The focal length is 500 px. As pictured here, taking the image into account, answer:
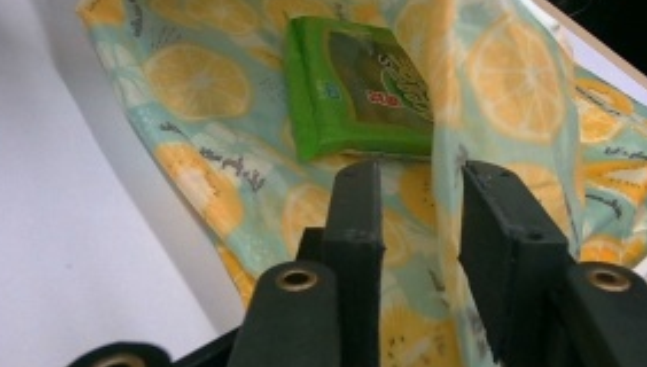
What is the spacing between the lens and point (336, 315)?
65 millimetres

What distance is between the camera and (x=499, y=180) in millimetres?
89

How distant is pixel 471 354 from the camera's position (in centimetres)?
14.7

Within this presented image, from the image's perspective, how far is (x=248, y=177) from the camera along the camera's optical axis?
0.205m

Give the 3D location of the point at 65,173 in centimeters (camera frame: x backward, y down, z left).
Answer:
(-20.7, -0.4, 10.0)

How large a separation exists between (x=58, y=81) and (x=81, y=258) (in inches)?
3.90

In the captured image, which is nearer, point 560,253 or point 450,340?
point 560,253

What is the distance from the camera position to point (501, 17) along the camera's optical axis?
0.154 m

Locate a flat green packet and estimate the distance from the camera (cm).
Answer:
(356, 88), 25.2 cm

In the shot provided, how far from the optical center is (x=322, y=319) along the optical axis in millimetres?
63

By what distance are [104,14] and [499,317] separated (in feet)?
0.805

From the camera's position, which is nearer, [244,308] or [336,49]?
[244,308]

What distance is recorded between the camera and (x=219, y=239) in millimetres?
200

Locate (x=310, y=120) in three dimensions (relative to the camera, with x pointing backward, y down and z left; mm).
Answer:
(-235, -30, 5)

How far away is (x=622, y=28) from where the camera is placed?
176.1 centimetres

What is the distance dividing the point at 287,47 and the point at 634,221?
0.195m

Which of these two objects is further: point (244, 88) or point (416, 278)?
point (244, 88)

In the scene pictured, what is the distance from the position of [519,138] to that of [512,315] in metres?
0.084
